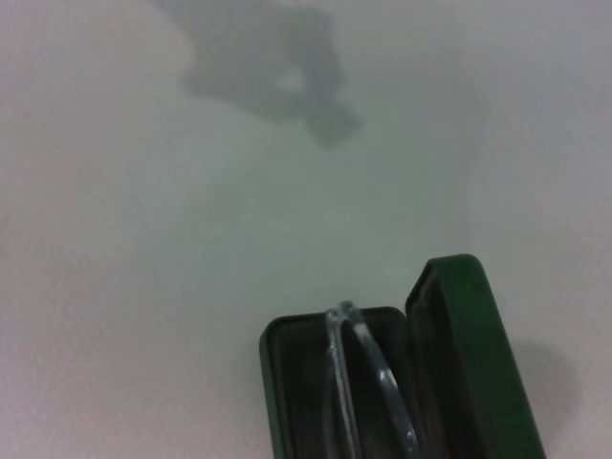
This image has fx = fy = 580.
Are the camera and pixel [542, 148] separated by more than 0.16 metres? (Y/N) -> Y.
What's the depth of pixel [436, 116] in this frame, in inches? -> 12.4 inches.
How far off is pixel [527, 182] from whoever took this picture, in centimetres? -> 31.1 centimetres.
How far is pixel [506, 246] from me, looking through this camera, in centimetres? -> 29.0 centimetres.
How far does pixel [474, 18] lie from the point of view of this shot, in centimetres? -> 35.4 centimetres.
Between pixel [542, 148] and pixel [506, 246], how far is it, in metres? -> 0.070 metres.
